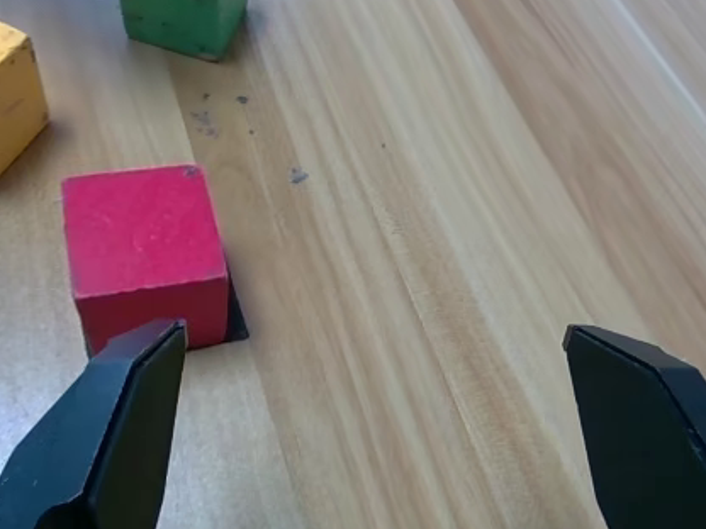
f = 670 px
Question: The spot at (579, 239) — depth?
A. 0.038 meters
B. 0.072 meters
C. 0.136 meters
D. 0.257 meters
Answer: D

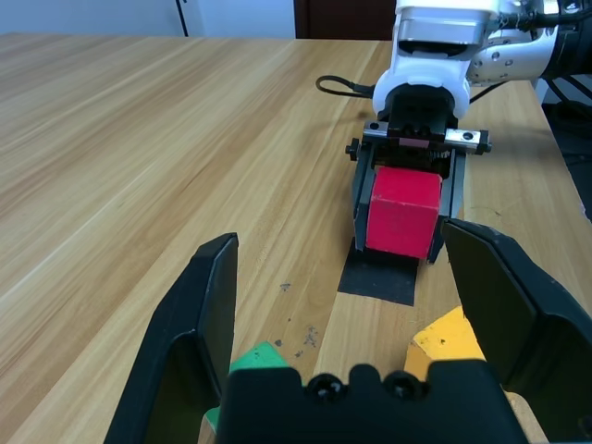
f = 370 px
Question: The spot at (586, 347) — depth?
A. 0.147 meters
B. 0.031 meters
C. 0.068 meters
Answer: C

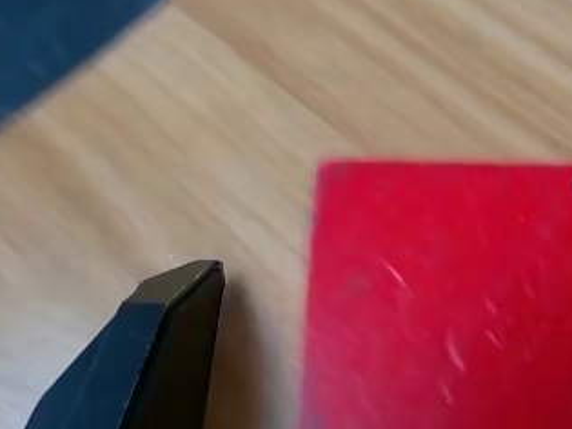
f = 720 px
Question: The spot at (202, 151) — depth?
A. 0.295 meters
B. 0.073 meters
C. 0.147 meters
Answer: C

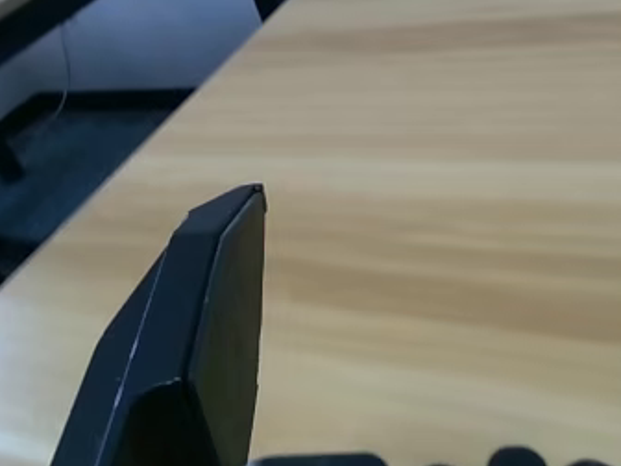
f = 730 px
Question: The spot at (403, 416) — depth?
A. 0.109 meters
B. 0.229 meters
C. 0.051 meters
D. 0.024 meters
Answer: B

